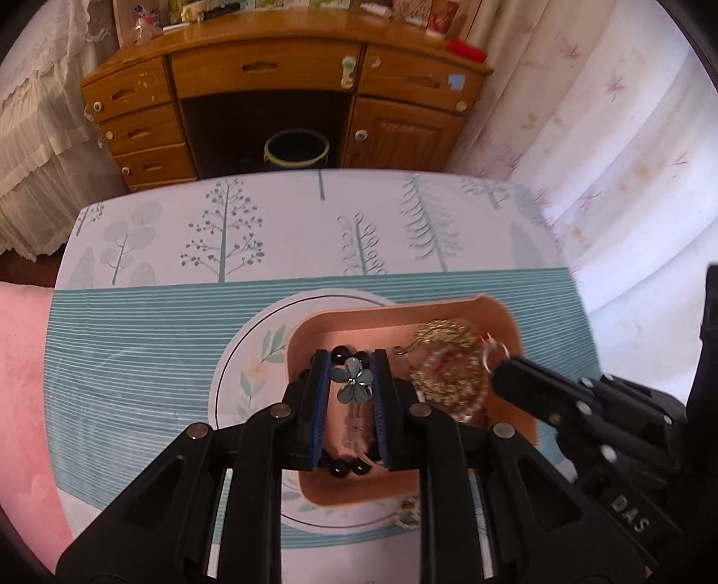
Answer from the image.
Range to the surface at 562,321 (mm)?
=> 262
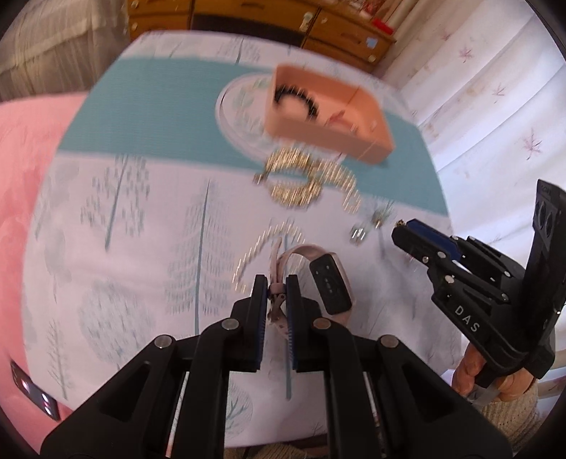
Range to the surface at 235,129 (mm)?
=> 253
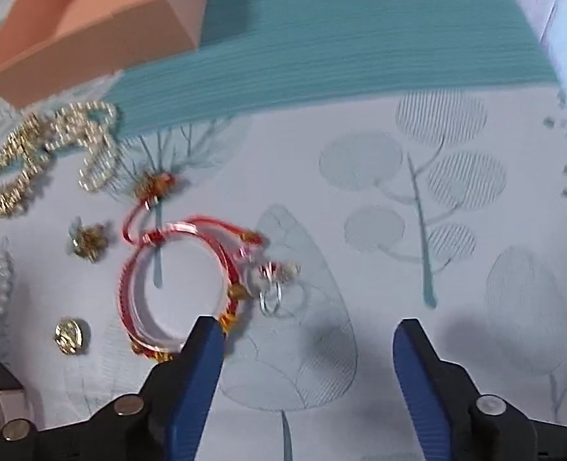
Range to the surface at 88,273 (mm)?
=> 194
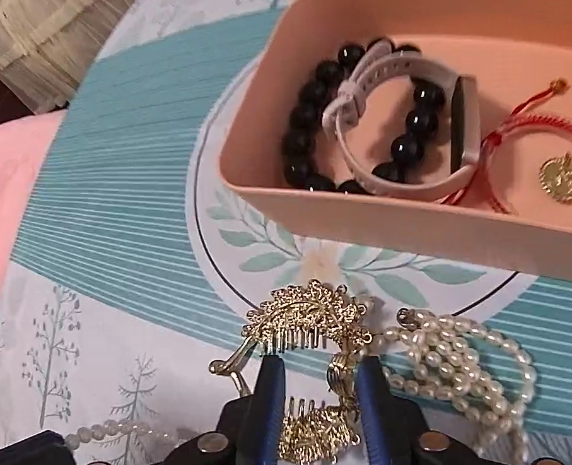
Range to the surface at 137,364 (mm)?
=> 192
